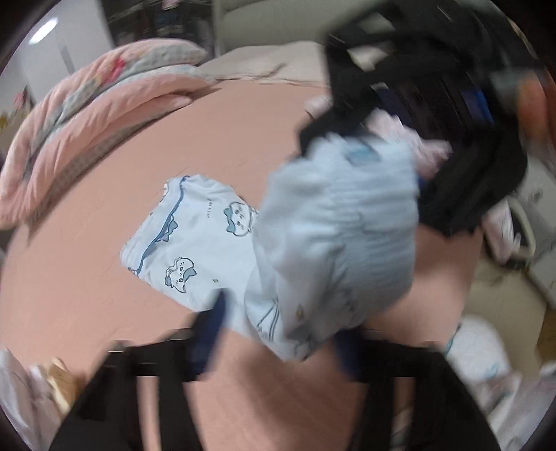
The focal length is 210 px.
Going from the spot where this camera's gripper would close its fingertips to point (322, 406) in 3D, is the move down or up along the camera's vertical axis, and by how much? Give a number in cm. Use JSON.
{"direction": "down", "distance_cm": 9.2}

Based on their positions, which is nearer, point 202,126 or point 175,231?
point 175,231

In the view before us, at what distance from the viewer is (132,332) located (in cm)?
17.3

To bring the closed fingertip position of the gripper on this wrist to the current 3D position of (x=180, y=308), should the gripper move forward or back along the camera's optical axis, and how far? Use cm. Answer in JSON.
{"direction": "forward", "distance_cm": 5.3}

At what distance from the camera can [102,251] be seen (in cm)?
24.3

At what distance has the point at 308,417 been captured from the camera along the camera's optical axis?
12.1cm

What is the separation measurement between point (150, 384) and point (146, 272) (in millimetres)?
121

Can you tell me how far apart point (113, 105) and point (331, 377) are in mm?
726

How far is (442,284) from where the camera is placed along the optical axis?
158 millimetres

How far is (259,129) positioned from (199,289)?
0.945 feet

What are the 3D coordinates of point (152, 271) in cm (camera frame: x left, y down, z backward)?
(13.0, 3.4, -20.4)

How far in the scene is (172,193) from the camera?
231 mm

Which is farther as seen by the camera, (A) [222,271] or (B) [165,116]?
(B) [165,116]

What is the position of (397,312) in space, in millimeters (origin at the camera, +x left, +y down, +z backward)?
(-105, 62, -155)

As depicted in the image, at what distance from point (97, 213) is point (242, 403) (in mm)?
386

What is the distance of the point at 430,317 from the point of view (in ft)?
0.474

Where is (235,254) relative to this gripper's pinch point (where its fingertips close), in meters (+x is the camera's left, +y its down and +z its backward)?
(0.035, -0.021, -0.065)

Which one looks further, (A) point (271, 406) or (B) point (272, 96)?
(B) point (272, 96)

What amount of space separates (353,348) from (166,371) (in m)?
0.072

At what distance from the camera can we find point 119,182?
0.339 metres

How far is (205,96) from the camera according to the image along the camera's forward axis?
1.760ft

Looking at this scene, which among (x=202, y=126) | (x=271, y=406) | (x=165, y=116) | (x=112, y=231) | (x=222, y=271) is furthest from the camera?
(x=165, y=116)

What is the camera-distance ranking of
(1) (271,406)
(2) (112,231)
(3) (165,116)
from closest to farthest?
(1) (271,406), (2) (112,231), (3) (165,116)

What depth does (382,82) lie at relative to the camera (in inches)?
2.79

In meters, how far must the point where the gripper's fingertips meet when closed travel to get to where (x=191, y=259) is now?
0.109

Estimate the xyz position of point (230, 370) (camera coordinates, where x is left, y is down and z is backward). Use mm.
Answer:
(35, 106, -150)

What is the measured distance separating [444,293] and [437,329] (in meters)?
0.036
